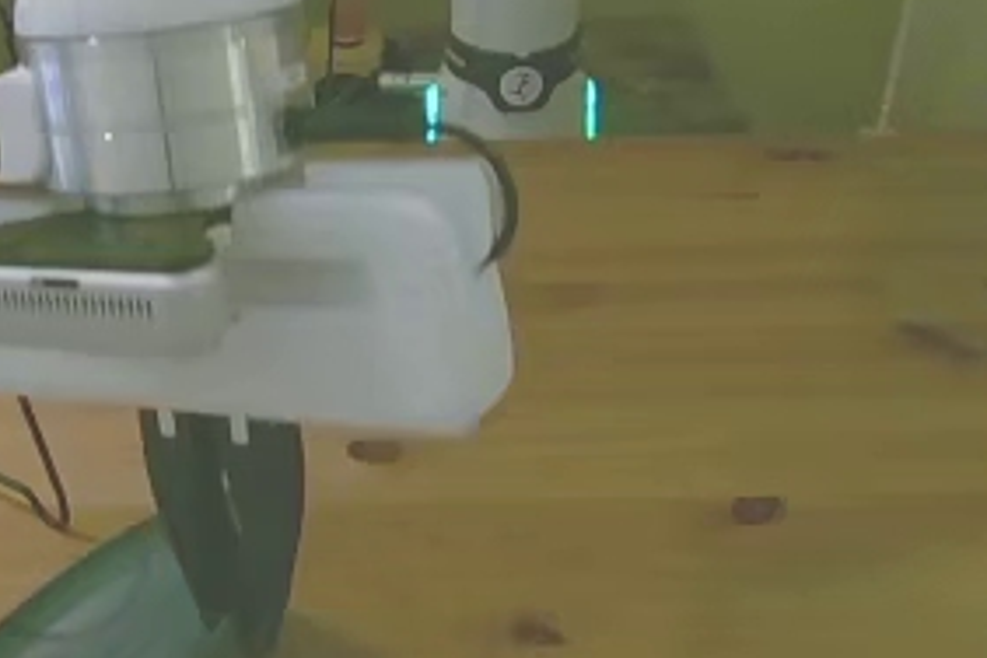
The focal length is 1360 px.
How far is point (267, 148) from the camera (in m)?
0.391
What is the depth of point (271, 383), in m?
0.411
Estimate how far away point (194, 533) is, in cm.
45.3
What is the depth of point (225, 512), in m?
0.444
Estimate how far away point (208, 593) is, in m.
0.458
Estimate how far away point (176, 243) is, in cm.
41.5
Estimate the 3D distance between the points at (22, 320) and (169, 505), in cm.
7.9
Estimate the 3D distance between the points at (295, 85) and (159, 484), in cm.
14.6
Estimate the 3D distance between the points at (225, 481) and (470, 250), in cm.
11.9
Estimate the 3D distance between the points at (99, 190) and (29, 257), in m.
0.069
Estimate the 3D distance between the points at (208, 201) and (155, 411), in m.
0.084
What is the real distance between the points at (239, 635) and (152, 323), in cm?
11.4
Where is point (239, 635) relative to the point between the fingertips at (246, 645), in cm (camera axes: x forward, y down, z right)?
-1.5, -0.8, -0.2
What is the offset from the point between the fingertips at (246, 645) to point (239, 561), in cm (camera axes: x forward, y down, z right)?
-2.5, -3.5, -0.1
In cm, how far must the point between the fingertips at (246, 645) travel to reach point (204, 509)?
5.8
